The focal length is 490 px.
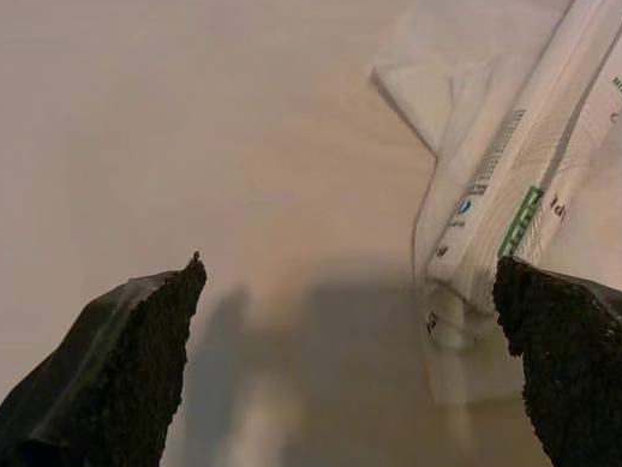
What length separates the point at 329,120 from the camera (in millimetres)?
161

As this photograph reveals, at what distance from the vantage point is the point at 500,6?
158 millimetres

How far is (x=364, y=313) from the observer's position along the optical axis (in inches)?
5.17

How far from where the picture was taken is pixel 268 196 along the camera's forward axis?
0.155 meters

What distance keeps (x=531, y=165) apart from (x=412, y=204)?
0.033 m

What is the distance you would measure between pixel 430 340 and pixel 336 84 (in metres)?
0.091

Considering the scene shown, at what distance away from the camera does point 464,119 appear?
0.472 ft

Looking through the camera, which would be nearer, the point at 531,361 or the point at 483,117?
the point at 531,361

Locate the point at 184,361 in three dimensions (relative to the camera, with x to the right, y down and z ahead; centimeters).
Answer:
(-2.6, 2.6, 9.7)

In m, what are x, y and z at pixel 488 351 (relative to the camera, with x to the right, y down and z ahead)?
(0.044, 0.029, 0.121)

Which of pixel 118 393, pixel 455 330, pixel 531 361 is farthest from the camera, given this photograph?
pixel 455 330

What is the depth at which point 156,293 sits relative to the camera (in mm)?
82

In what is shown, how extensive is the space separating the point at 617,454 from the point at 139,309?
2.82 inches

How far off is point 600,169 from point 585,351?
0.237ft

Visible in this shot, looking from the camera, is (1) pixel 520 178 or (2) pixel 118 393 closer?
(2) pixel 118 393

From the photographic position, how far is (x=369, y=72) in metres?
0.164

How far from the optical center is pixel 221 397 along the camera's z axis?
0.437 ft

